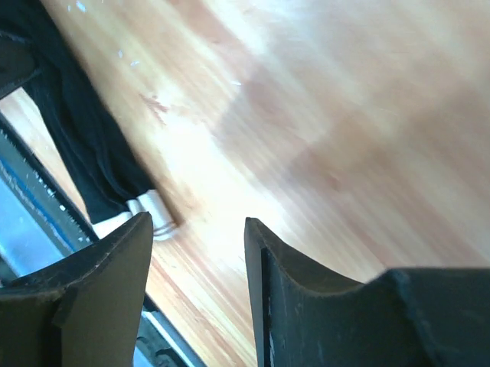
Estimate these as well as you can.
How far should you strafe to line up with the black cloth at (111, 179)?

It comes to 6.7 cm left.

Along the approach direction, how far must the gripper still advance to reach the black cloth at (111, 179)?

It's 7.4 cm.

